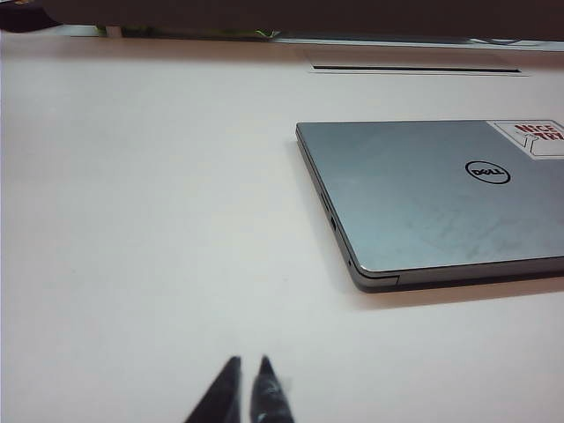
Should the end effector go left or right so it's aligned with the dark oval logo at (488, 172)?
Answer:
right
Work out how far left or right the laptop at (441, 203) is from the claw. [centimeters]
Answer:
right by 13
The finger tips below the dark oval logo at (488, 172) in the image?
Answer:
yes
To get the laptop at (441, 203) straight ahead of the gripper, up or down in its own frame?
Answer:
down
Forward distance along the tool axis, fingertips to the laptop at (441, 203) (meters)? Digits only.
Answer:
0.23
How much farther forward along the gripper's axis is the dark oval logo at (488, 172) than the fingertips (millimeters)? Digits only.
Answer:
288
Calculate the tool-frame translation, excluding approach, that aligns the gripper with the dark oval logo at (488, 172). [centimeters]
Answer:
right by 19; down by 7
